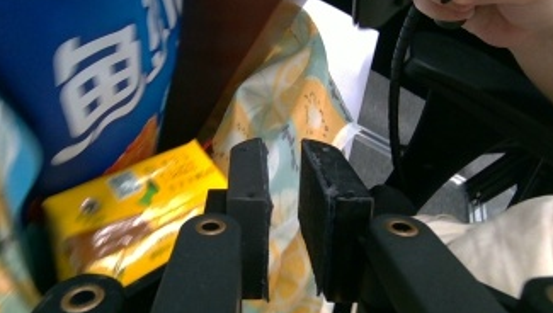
The yellow-patterned cloth bag seen at (285, 106) lies at roughly 198 millimeters from the camera.
The camera is separated from the surface at (473, 201) by 1562 millimeters.
The photo places the surface at (473, 242) at a depth of 302 millimeters.
Seen from the camera, of the surface at (524, 2) and the surface at (87, 186) the further one is the surface at (524, 2).
The distance from the yellow-patterned cloth bag seen at (285, 106) to the surface at (87, 186) is 108 millimeters.
